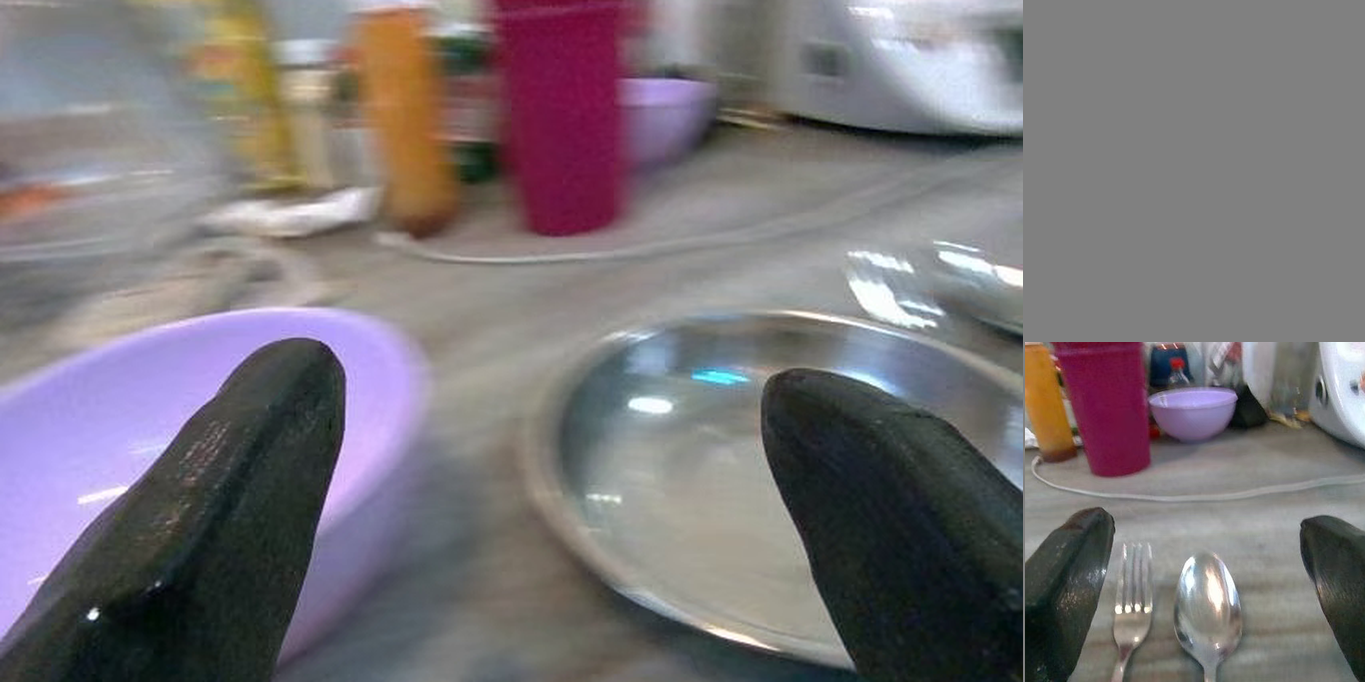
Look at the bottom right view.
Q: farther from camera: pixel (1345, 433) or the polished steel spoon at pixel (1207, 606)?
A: Pixel (1345, 433).
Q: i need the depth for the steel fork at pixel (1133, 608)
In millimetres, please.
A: 182 millimetres.
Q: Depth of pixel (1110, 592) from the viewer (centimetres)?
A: 19.6 centimetres.
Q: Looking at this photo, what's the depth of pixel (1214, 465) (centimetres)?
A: 38.4 centimetres.
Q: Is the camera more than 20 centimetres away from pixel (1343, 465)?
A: Yes.
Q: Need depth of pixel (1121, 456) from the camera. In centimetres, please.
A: 35.9 centimetres.
